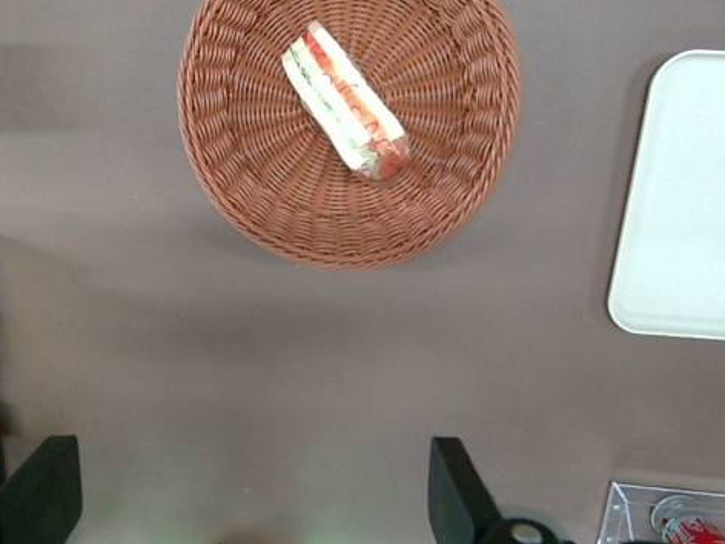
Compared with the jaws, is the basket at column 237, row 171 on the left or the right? Left
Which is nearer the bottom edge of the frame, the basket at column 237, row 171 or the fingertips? The fingertips
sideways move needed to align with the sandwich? Right: 44 mm
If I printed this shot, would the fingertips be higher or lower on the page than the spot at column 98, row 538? Higher
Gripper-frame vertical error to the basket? Up: 64 mm
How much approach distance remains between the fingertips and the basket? 421 mm
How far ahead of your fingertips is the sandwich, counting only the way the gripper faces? 335 mm
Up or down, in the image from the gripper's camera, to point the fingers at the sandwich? Up
